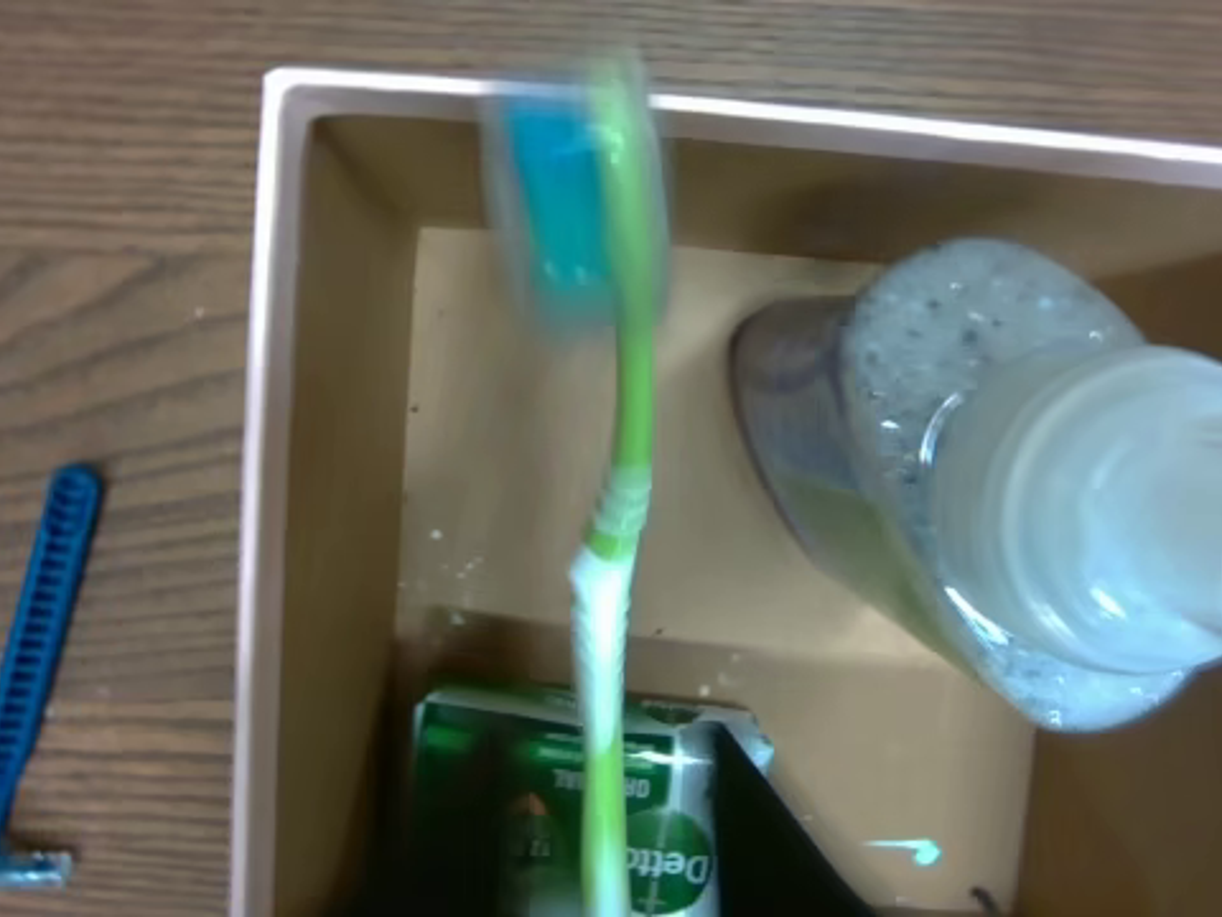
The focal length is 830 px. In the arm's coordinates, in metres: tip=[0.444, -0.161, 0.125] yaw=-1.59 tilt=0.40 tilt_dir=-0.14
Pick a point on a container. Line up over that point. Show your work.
Container: pixel (426, 431)
Where the gripper would land: (586, 560)
Error right in the image ≈ -0.044 m
Error up in the image ≈ 0.034 m
Image right, in the arm's axes = (cos(yaw), sin(yaw)) = (cos(-1.59), sin(-1.59)) = (-0.019, -1.000)
Image up, in the arm's axes = (-sin(yaw), cos(yaw)) = (1.000, -0.019)
Move = error right × image right + error up × image up = -0.044 × (-0.019, -1.000) + 0.034 × (1.000, -0.019) = (0.035, 0.043) m
Target = tip + move = (0.444, -0.161) + (0.035, 0.043) = (0.479, -0.118) m
Length of the move = √(0.035² + 0.043²) = 0.055 m
Lined up before moving (within 0.02 m)? 0.055 ≥ 0.02, so no
